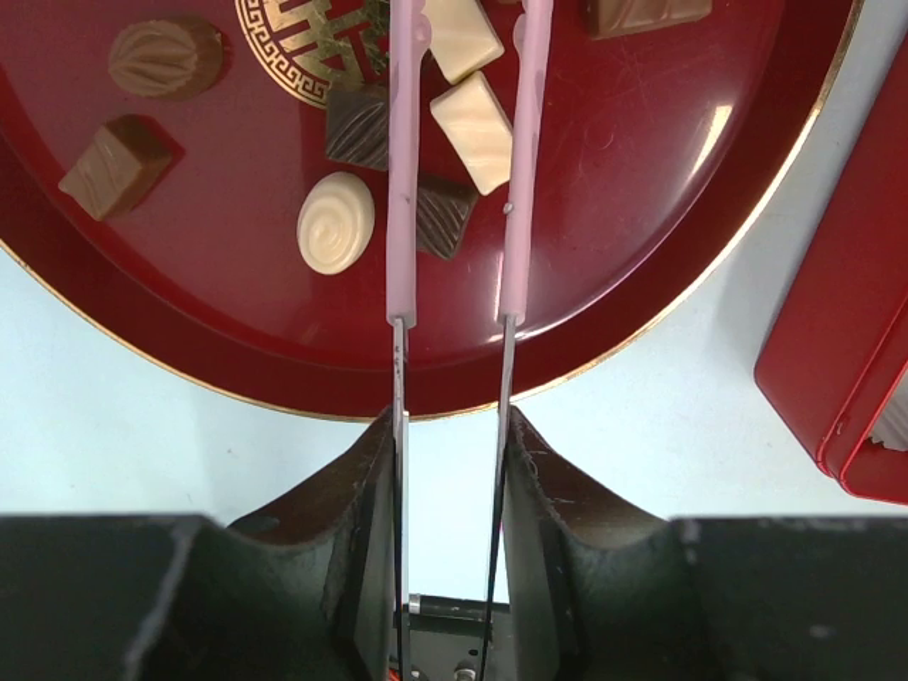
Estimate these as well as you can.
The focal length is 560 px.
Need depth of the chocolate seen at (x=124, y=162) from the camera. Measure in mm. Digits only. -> 192
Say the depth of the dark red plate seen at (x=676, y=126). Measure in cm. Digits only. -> 18.8
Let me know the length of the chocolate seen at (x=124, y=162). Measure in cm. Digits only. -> 3.7
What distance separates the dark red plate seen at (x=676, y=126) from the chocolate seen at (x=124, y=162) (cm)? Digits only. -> 19.2
